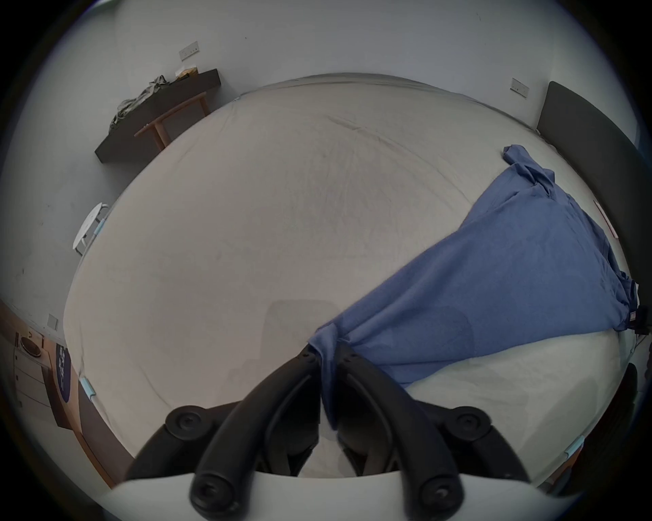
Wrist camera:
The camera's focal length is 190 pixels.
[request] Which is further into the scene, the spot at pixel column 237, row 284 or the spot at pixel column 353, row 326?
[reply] The spot at pixel column 237, row 284
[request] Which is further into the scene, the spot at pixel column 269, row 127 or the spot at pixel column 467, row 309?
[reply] The spot at pixel column 269, row 127
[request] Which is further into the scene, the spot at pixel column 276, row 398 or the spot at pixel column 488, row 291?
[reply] The spot at pixel column 488, row 291
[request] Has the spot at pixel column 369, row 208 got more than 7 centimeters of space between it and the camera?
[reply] Yes
